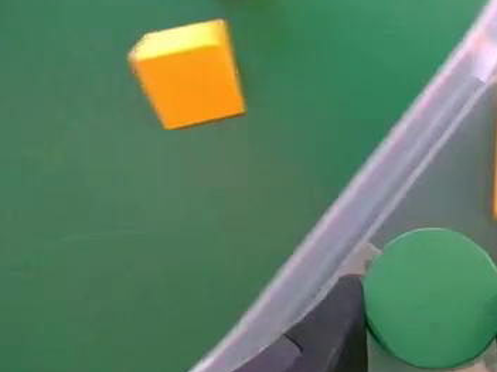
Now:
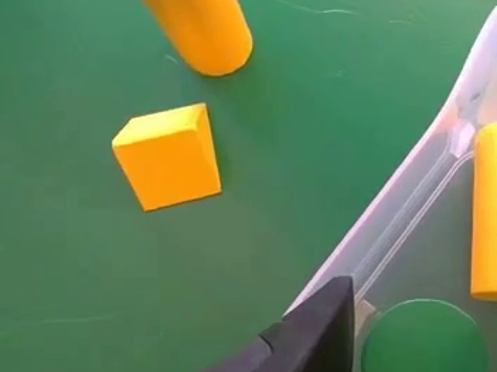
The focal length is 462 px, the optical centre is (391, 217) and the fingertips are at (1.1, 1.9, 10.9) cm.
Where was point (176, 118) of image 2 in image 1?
[196, 33]
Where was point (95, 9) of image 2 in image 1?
out of view
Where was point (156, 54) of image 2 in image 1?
out of view
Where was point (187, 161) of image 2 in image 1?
[209, 79]
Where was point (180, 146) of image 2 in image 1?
[202, 62]
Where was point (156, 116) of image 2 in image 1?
[173, 32]
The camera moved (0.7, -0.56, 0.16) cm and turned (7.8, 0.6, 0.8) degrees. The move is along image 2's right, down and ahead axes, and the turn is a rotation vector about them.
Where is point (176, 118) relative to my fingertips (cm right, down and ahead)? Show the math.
In image 1: (196, 33)
Lens distortion: small
Corrected for the turn = (196, 33) rotated by (-7.8, -0.6, -0.8) degrees = (197, 105)
Parallax in x = 197 - 176 = 21 px
Pixels from centre = 197 - 391 = -194 px
Depth = (focal length · move right - pixels from centre · move ahead) / parallax = (462 · 0.7 - (-194) · 0.16) / 21 = (323.4 - (-31.04)) / 21 = 354.44 / 21 = 16.9 cm
Right of the camera ≈ -8.0 cm
Down from the camera ≈ -3.7 cm
From the fingertips = (right, down, depth) - fingertips = (-8.0, -3.7, 16.9) - (1.1, 1.9, 10.9) = (-9.1, -5.6, 6.0) cm
Would closing now pinch that exact spot? no
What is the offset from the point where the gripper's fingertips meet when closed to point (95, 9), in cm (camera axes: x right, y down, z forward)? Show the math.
In image 1: out of view, so can't triangulate
Depth by eye ≈ 20.4 cm
Right of the camera ≈ -13.3 cm
Down from the camera ≈ -9.3 cm
From the fingertips = (right, down, depth) - fingertips = (-13.3, -9.3, 20.4) - (1.1, 1.9, 10.9) = (-14.4, -11.2, 9.5) cm
Would closing now pinch that exact spot? no
